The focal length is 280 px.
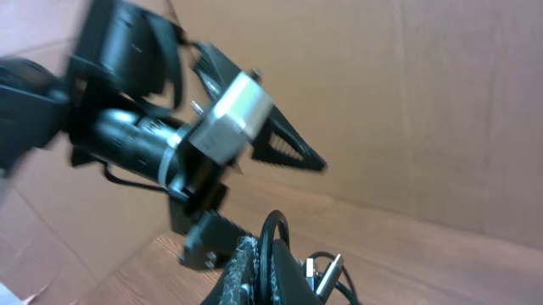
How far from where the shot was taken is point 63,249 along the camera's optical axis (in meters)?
0.793

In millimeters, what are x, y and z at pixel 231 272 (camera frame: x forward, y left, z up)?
(68, 9, -30)

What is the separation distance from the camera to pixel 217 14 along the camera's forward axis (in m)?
0.768

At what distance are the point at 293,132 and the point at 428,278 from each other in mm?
512

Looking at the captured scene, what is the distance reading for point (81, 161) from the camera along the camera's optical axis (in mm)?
222

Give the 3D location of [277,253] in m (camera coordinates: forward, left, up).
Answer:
(0.079, -0.002, -0.029)

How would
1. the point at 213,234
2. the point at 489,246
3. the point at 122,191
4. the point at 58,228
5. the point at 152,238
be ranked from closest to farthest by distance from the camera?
the point at 213,234 → the point at 489,246 → the point at 58,228 → the point at 122,191 → the point at 152,238

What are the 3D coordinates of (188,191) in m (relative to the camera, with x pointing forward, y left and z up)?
(0.187, 0.055, -0.028)

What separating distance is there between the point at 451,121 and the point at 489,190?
16.4cm

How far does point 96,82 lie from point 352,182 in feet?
2.265

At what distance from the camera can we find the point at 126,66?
198mm

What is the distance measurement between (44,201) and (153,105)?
0.765 metres

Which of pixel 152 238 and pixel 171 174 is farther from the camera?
pixel 152 238

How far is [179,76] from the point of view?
0.724 feet

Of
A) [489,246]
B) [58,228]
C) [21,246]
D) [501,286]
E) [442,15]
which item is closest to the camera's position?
[442,15]

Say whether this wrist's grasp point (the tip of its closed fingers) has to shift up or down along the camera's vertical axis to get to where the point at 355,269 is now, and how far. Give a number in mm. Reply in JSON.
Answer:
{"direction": "down", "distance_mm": 236}

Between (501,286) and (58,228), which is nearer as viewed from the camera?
(501,286)

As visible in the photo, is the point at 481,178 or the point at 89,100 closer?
the point at 89,100

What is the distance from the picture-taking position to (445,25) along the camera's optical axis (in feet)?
1.454

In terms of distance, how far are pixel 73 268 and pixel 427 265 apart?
0.959 metres

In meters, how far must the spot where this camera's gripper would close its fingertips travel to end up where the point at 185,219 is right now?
0.115

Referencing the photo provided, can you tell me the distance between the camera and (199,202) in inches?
7.98

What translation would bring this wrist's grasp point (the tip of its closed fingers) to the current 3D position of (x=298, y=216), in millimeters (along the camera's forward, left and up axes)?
(743, -89, -164)

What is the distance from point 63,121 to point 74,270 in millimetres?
853

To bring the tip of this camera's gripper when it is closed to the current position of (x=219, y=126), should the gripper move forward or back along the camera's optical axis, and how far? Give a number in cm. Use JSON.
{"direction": "forward", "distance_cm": 5.6}

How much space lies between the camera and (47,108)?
18.3cm

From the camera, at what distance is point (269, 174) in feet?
3.410
